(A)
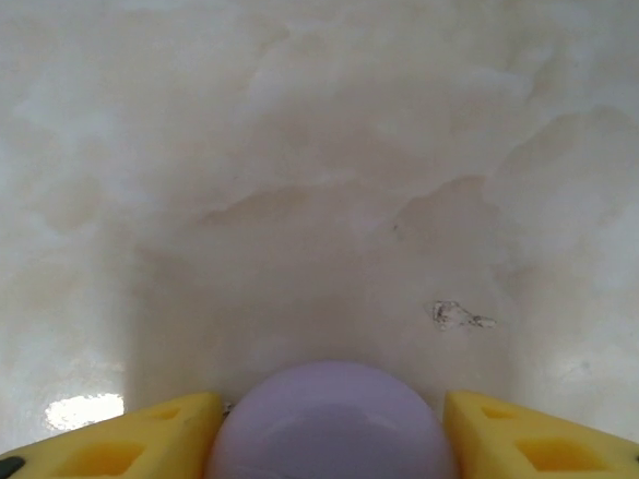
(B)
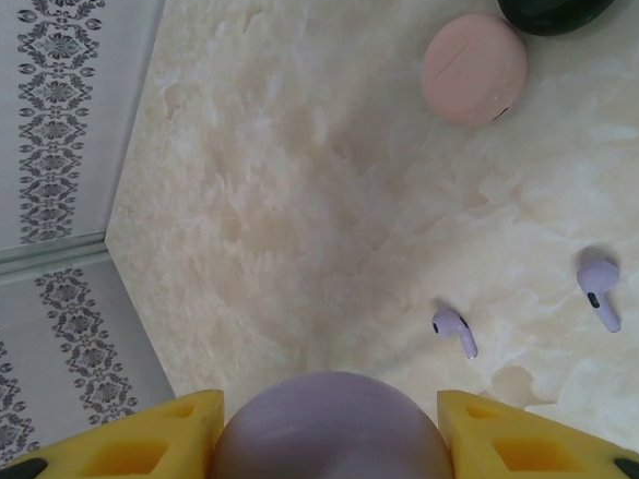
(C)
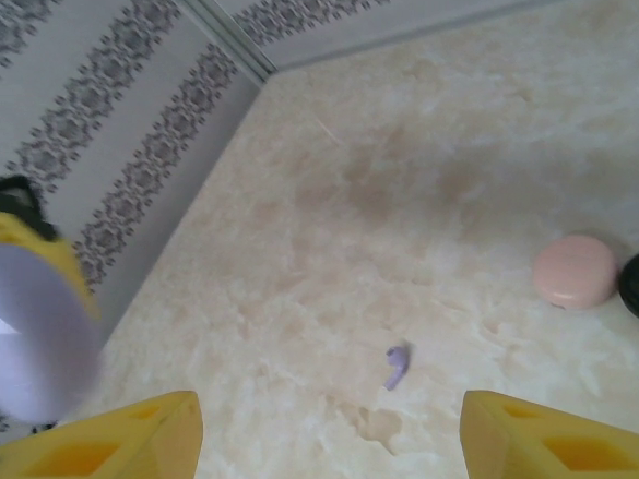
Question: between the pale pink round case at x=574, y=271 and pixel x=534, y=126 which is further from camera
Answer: Pixel x=534, y=126 lies farther out.

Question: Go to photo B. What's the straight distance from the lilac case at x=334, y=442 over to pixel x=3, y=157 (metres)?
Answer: I'd say 0.596 metres.

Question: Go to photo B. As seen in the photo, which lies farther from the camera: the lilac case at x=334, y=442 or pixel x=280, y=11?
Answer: Pixel x=280, y=11.

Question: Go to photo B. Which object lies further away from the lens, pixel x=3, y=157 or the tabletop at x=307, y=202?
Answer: Pixel x=3, y=157, it's more distant.

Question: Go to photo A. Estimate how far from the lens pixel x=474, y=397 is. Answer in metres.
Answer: That's 0.084 metres.

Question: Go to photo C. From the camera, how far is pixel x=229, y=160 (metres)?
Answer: Somewhere near 0.722 metres.

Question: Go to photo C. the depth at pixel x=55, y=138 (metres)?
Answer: That's 0.657 metres.

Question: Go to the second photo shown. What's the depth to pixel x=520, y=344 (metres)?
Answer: Approximately 0.224 metres.

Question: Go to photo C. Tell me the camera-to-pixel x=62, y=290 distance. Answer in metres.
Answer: Around 0.106 metres.

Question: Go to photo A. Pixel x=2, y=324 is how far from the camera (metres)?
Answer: Roughly 0.085 metres.

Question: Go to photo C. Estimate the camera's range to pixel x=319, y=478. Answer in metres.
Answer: Roughly 0.321 metres.

